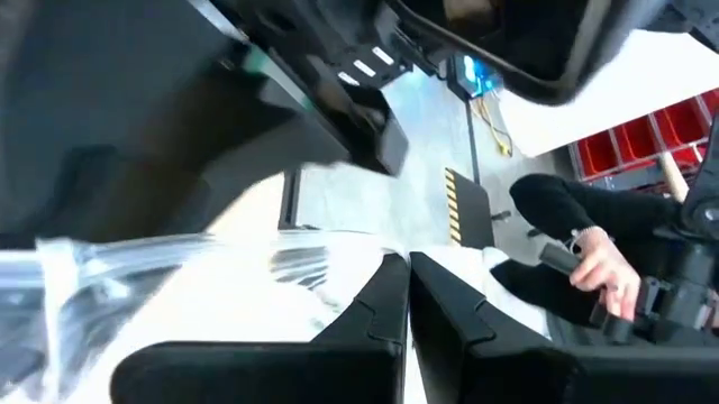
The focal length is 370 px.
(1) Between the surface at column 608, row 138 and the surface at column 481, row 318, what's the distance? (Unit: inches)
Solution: 156.6 inches
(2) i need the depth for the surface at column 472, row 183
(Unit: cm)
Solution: 233.2 centimetres
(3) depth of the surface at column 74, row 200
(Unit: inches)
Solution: 2.2 inches
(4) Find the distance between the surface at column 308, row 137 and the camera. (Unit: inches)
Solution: 3.4 inches
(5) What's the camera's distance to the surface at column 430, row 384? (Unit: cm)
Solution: 7.7 centimetres
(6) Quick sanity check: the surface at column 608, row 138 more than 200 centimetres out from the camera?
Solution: Yes
